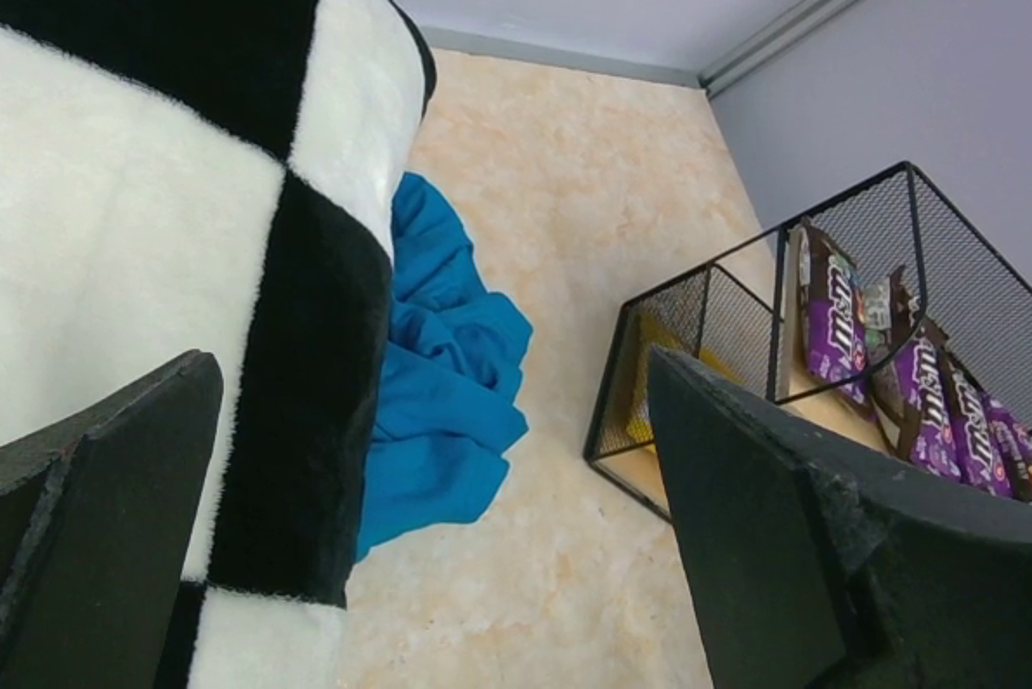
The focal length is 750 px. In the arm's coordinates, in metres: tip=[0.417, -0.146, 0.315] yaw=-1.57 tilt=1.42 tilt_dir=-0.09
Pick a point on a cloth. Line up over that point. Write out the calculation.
Cloth: pixel (448, 424)
Going straight down, the gripper lands at: (240, 489)
Offset right in the picture ≈ 0.161 m
Offset up in the picture ≈ 0.088 m
Picture right, in the arm's axes = (cos(yaw), sin(yaw)) = (cos(-1.57), sin(-1.57)) = (0.001, -1.000)
Picture up, in the arm's axes = (-sin(yaw), cos(yaw)) = (1.000, 0.001)
Move = offset right * picture right + offset up * picture up = 0.161 * (0.001, -1.000) + 0.088 * (1.000, 0.001) = (0.088, -0.161) m
Goal = tip + move = (0.417, -0.146) + (0.088, -0.161) = (0.505, -0.307) m
Length of the move = sqrt(0.088^2 + (-0.161)^2) = 0.183 m
Lined up to begin with (within 0.02 m)? 0.183 >= 0.02, so no
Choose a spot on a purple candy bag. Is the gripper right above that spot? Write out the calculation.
Purple candy bag: pixel (831, 306)
Going straight down, the gripper lands at: (240, 489)
Offset right in the picture ≈ 0.359 m
Offset up in the picture ≈ 0.161 m
Picture right, in the arm's axes = (cos(yaw), sin(yaw)) = (cos(-1.57), sin(-1.57)) = (0.001, -1.000)
Picture up, in the arm's axes = (-sin(yaw), cos(yaw)) = (1.000, 0.001)
Move = offset right * picture right + offset up * picture up = 0.359 * (0.001, -1.000) + 0.161 * (1.000, 0.001) = (0.161, -0.359) m
Goal = tip + move = (0.417, -0.146) + (0.161, -0.359) = (0.578, -0.505) m
Length of the move = sqrt(0.161^2 + (-0.359)^2) = 0.393 m
Lined up (within 0.02 m)? 0.393 >= 0.02, so no
